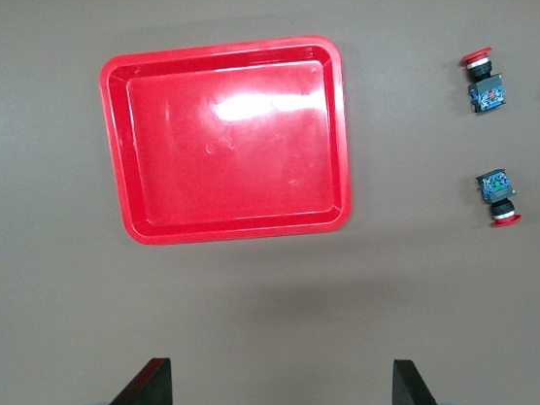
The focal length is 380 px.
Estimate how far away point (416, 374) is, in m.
0.134
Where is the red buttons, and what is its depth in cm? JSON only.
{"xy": [482, 79], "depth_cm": 50.2}
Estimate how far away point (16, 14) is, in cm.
52.3
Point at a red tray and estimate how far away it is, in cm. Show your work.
Location: (227, 140)
Edge pixels: (110, 151), (346, 132)
Apparent size = √((346 − 110)² + (151 − 132)²) = 237 px
Physical size ≈ 33.2 cm
Depth = focal length × physical size ÷ apparent size = 380 × 33.2 ÷ 237 = 53.2 cm
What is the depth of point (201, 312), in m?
0.593
